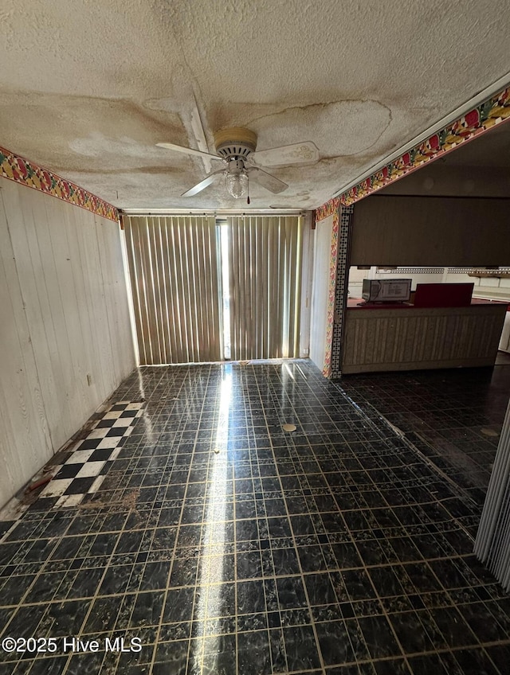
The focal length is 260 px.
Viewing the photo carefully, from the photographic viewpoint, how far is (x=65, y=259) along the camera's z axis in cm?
248

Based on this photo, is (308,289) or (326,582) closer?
(326,582)

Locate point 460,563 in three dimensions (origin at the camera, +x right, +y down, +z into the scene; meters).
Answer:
(1.08, 1.19, 1.38)

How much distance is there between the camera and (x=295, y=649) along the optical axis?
1.08 metres

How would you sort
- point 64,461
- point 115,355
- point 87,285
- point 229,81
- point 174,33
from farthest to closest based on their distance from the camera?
1. point 115,355
2. point 87,285
3. point 64,461
4. point 229,81
5. point 174,33

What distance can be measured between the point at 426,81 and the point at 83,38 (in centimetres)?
147

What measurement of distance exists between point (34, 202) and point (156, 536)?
2.59 meters

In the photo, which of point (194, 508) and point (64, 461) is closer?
point (194, 508)

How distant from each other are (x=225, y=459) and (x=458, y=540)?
155cm

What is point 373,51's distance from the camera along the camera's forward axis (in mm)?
1057

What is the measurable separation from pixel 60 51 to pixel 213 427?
257 cm

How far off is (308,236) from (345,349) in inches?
71.6

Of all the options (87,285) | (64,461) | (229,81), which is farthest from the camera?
(87,285)

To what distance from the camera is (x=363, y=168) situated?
2322 millimetres

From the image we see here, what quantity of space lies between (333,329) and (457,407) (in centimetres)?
160

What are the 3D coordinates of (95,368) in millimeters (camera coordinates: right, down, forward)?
(-1792, 344, 2957)

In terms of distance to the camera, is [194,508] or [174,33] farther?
[194,508]

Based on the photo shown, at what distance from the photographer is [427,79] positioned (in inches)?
48.2

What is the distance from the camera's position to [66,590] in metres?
1.30

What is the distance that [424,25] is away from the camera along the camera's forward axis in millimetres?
951

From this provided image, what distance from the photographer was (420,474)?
1979 mm

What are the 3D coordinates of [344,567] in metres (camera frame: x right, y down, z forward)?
(0.47, 1.20, 1.38)

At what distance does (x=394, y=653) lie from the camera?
1067 millimetres
